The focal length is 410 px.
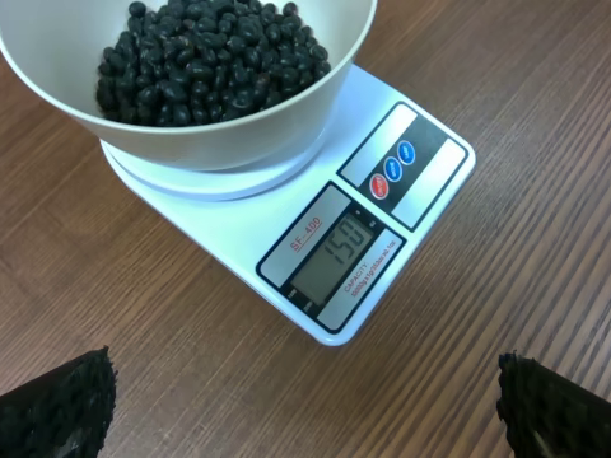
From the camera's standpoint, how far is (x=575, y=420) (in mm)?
71

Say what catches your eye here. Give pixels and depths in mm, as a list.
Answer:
- display [344, 258]: 226 mm

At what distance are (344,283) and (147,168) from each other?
123 mm

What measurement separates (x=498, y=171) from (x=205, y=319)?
0.21m

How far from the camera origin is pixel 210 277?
0.24 metres

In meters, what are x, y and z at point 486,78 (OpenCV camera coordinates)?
(0.131, -0.109, 0.294)

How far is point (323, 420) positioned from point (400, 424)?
0.132 ft

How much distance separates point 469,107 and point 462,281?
12.6cm

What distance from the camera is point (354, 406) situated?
21.7 cm

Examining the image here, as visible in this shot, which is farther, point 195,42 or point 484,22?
point 484,22

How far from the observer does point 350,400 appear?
0.22 meters

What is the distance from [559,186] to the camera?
0.868ft

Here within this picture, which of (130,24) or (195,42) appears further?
(130,24)

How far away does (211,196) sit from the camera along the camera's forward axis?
8.89 inches

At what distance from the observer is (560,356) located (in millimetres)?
227

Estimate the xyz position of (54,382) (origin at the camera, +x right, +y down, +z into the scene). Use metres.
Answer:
(-0.046, 0.028, 0.076)

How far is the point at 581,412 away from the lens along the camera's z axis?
0.07m
